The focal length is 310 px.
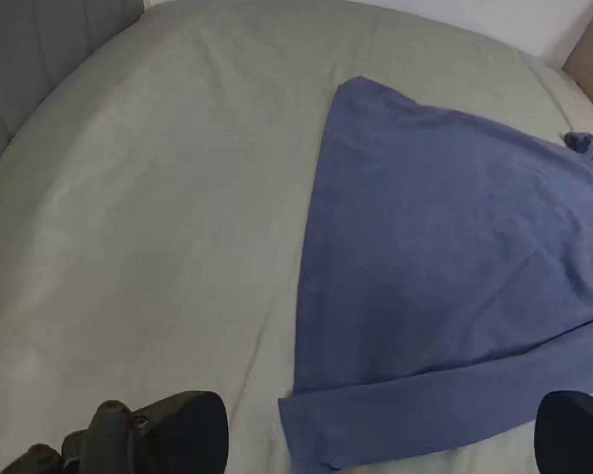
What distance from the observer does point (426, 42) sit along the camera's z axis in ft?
1.941

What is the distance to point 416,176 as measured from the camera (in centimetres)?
32.3

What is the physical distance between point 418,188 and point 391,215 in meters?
0.054

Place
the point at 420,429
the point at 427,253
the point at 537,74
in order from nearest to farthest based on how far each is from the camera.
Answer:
the point at 420,429 → the point at 427,253 → the point at 537,74

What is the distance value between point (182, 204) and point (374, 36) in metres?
0.559

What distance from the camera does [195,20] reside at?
0.604 metres

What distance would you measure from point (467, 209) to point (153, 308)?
32.3 cm

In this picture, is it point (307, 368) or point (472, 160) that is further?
point (472, 160)

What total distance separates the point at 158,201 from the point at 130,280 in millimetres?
85

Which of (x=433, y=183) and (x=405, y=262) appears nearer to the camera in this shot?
(x=405, y=262)

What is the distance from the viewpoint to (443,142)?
1.189 feet

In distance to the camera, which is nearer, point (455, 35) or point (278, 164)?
point (278, 164)

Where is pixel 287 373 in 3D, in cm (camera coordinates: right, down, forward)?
(-1.0, 9.8, 21.0)

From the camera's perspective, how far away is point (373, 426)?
0.182 meters

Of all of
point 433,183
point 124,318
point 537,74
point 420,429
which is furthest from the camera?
point 537,74

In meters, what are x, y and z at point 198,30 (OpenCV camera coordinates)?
(-0.240, -0.433, 0.558)

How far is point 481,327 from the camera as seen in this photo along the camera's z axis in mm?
222

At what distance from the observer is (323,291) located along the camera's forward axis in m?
0.244

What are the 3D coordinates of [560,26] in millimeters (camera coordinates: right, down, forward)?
(858, -799, 628)

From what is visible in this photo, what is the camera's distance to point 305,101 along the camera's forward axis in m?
0.393

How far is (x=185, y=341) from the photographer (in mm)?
220

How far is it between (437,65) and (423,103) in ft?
0.610

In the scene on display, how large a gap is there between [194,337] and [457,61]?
0.711 m
